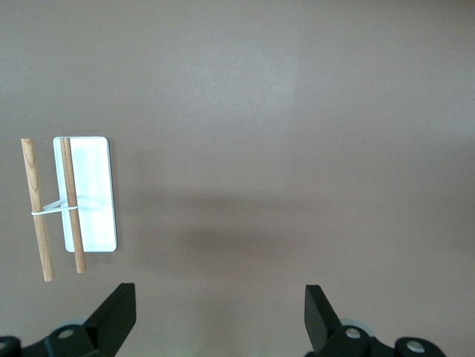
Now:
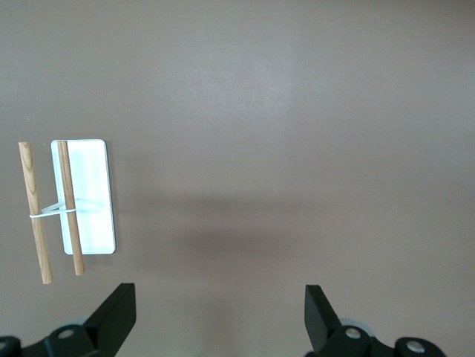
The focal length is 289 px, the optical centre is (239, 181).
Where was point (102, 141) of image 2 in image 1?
[105, 139]
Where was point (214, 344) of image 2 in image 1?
[215, 343]
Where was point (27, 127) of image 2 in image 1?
[29, 124]
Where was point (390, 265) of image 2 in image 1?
[392, 266]
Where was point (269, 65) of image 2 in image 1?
[273, 63]
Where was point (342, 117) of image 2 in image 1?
[346, 117]
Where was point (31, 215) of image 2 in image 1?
[33, 212]
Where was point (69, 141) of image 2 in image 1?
[71, 138]
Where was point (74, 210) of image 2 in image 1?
[76, 208]
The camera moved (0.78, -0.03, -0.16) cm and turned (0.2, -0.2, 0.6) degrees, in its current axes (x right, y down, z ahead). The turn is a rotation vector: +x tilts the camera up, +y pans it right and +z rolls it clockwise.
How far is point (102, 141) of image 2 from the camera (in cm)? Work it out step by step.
Same point in image 1: (105, 139)
Lens distortion: small
Corrected for the turn = (105, 139) rotated by (-0.2, 0.2, -0.6) degrees = (106, 141)
Shift in x = 106 - 102 = 4 px, too small to triangulate
Estimated depth ~ 56.7 cm
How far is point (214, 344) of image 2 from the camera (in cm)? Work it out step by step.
Same point in image 1: (215, 343)
Lens distortion: small
Corrected for the turn = (215, 343) rotated by (-0.2, 0.2, -0.6) degrees = (218, 345)
Shift in x = 218 - 214 = 4 px, too small to triangulate
Estimated depth ~ 64.1 cm
